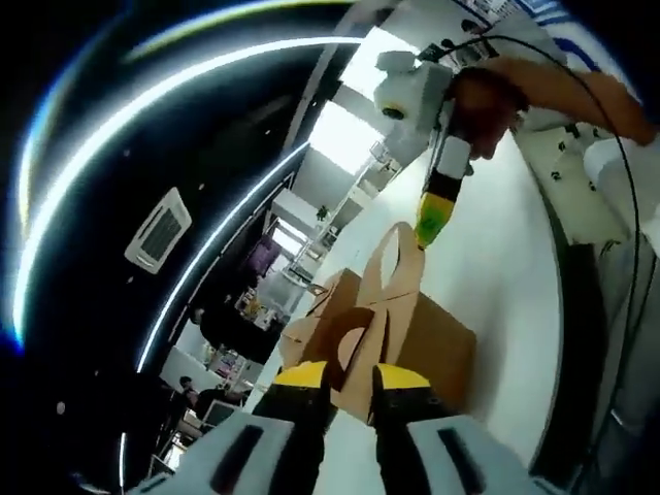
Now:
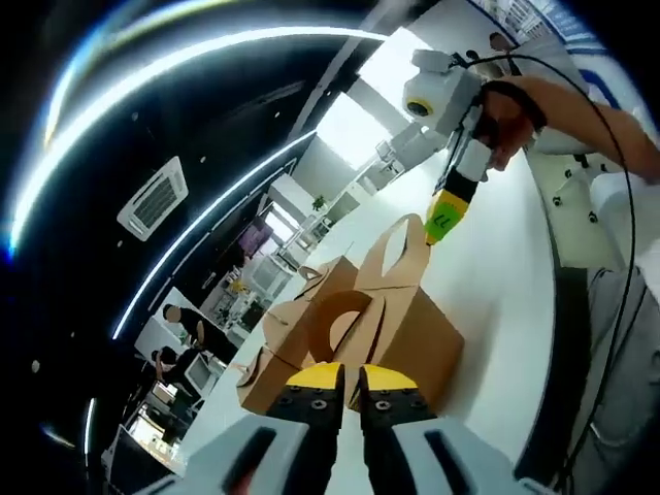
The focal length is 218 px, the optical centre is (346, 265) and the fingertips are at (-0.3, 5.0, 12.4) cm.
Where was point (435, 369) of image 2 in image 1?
[451, 372]
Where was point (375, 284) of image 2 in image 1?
[376, 297]
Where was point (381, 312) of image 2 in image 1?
[385, 325]
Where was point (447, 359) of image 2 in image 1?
[460, 360]
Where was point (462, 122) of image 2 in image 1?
[438, 119]
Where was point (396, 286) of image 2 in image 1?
[397, 295]
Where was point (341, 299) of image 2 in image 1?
[346, 318]
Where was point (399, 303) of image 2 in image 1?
[402, 313]
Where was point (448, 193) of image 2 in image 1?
[432, 195]
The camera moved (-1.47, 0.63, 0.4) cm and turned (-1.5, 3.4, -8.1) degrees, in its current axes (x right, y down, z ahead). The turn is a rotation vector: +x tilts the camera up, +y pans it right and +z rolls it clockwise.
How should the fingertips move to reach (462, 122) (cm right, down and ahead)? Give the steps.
Same point in image 1: (438, 119)
Lens distortion: too large to triangulate
Estimated depth ≈ 15.3 cm
Right of the camera ≈ 11.1 cm
Down from the camera ≈ -13.7 cm
From the fingertips = (right, down, depth) - fingertips = (11.1, -13.7, 15.3) - (-0.3, 5.0, 12.4) = (11.4, -18.7, 2.9) cm
Would closing now pinch that exact spot? no
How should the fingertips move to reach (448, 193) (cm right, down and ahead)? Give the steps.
Same point in image 1: (432, 195)
Lens distortion: too large to triangulate
Estimated depth ≈ 15.3 cm
Right of the camera ≈ 8.1 cm
Down from the camera ≈ -5.7 cm
From the fingertips = (right, down, depth) - fingertips = (8.1, -5.7, 15.3) - (-0.3, 5.0, 12.4) = (8.4, -10.7, 2.9) cm
Would closing now pinch that exact spot? no
